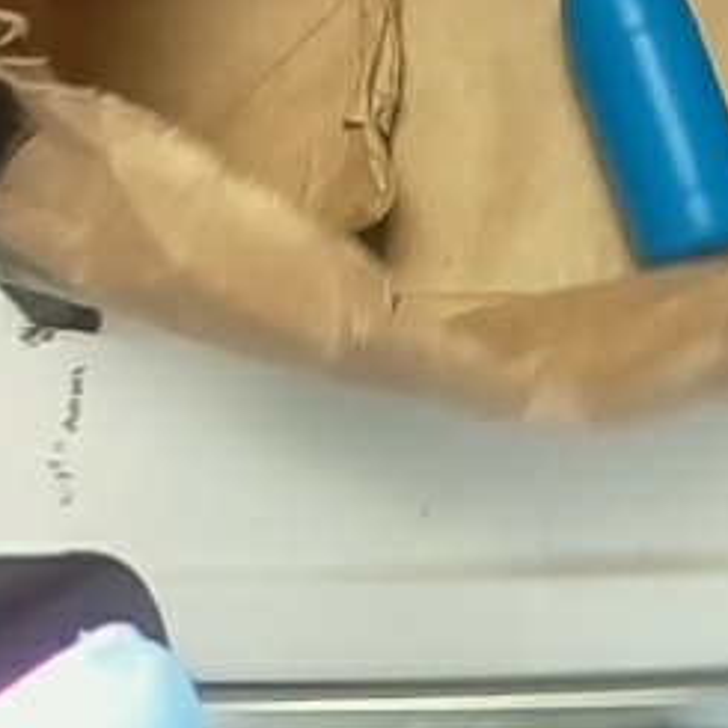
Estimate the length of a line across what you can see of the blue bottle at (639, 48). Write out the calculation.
Real size ≈ 3.3 cm
Edges: (573, 72), (699, 27)
Size in pixels = sqrt((699 - 573)^2 + (72 - 27)^2) = 134 px
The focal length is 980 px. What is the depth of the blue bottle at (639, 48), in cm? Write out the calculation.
Depth = focal length * real size / size in pixels = 980 * 3.3 / 134 = 24.1 cm
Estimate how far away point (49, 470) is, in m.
0.253
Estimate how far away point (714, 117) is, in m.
0.240
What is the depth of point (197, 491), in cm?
25.4
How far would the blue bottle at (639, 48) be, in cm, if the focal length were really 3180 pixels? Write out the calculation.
Depth = focal length * real size / size in pixels = 3180 * 3.3 / 134 = 78.3 cm
